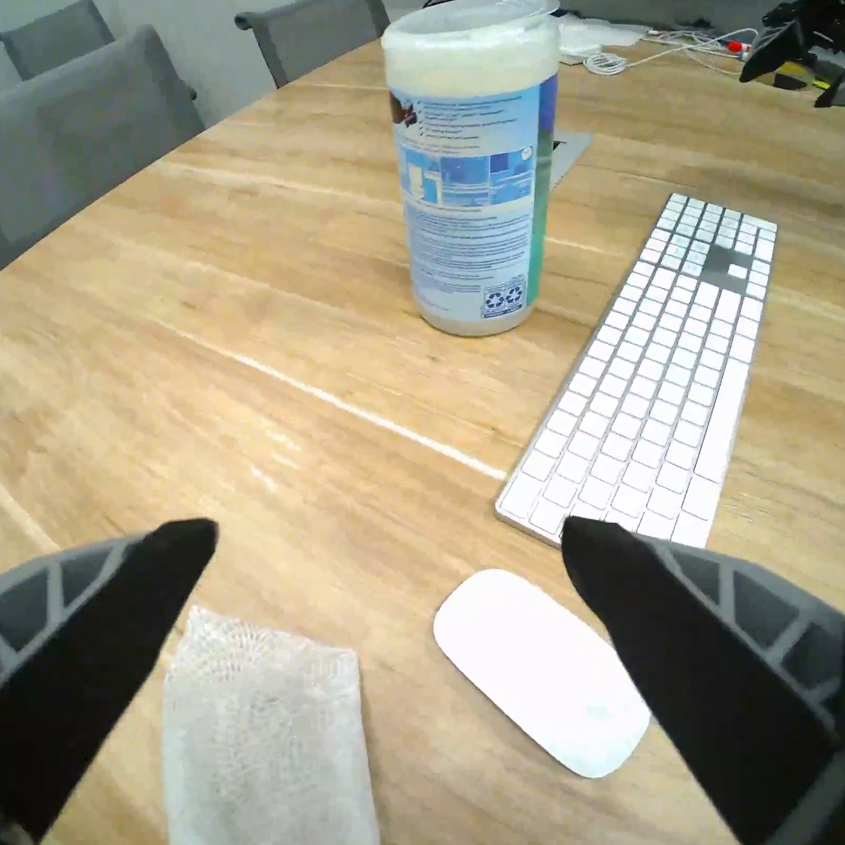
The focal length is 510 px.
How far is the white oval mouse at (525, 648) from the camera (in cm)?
23.9
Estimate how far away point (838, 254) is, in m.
0.43
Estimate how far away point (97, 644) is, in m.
0.07
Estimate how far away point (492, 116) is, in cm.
27.8
